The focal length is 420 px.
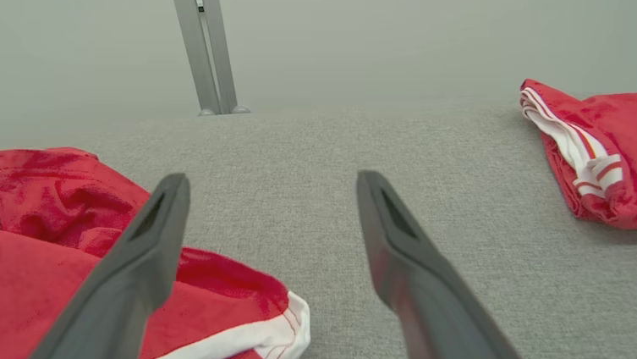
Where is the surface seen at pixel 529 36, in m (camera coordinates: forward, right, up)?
(0.735, 0.350, 0.238)

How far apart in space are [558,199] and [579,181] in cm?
2.1

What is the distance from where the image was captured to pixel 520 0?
2.302 ft

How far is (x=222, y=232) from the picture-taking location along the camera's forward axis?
11.63 inches

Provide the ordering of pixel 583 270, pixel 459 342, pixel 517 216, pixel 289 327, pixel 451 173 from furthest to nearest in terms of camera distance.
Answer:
1. pixel 451 173
2. pixel 517 216
3. pixel 583 270
4. pixel 289 327
5. pixel 459 342

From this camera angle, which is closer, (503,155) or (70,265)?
(70,265)

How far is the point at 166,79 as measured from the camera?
0.78 m

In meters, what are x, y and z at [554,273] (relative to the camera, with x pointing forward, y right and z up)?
(0.259, 0.132, -0.052)

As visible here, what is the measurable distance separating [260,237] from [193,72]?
1.880 feet

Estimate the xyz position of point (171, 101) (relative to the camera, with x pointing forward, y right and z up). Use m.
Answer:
(0.801, -0.291, 0.155)

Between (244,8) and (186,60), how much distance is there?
0.490ft

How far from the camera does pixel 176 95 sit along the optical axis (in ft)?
2.61

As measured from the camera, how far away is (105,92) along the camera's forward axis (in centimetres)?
78.9

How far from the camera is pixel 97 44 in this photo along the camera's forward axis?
0.73 meters

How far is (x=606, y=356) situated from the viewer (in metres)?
0.22

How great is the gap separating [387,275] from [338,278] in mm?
174

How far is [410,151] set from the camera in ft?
1.23

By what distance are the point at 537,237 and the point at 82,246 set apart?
0.28 metres

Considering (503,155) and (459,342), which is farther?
(503,155)

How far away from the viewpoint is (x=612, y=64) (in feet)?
2.50

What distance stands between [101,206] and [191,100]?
1.857ft

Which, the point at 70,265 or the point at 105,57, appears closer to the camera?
the point at 70,265

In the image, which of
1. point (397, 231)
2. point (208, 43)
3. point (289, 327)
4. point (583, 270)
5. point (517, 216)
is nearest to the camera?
point (397, 231)
